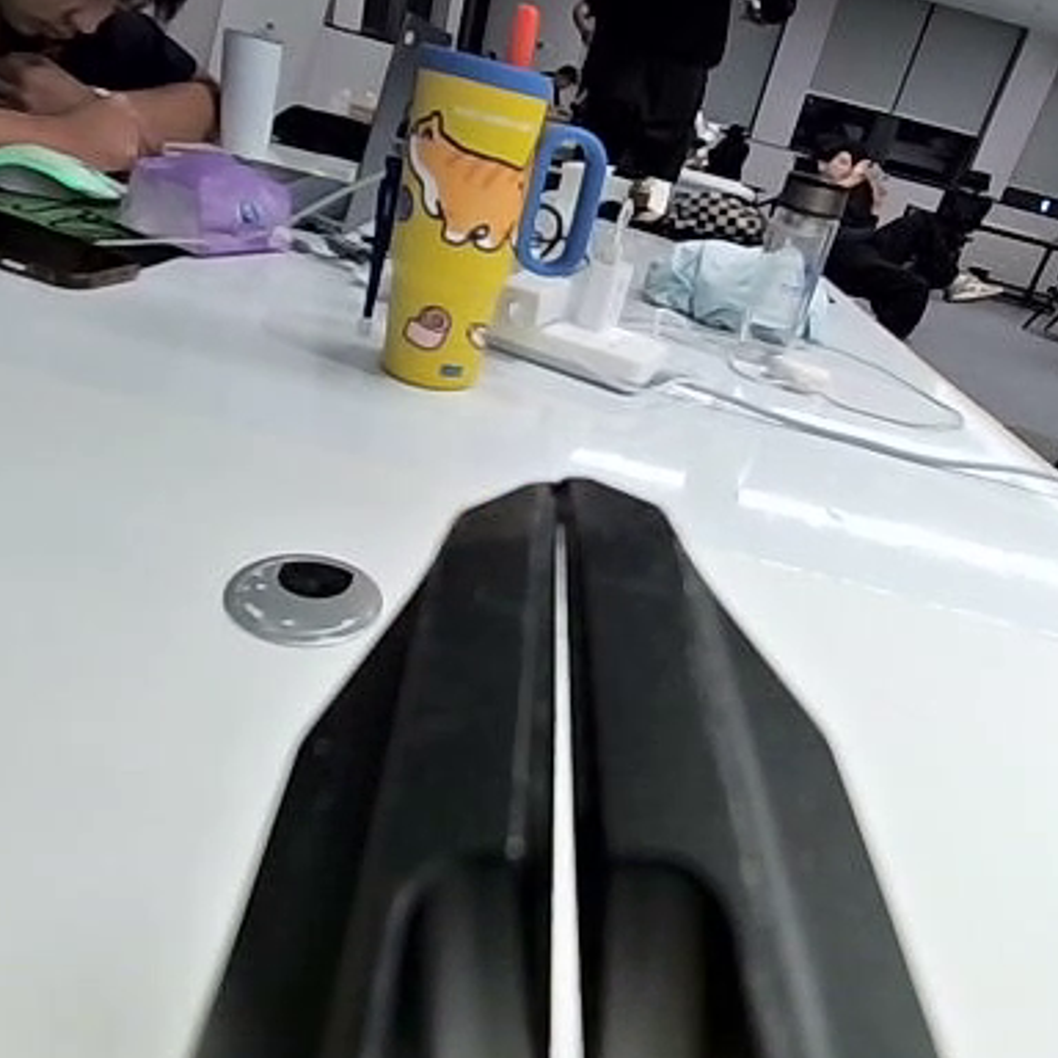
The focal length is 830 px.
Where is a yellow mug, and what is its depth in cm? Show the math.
Location: (478, 147)
Edge pixels: (467, 386), (520, 70)
Apparent size = sqrt((520 - 467)^2 + (386 - 70)^2) = 320 px
True size ≈ 19.8 cm
Distance from the camera = focal length * true size / apparent size = 830 * 19.8 / 320 = 51.4 cm
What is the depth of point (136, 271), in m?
0.627
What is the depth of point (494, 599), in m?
0.073
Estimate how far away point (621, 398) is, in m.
0.641
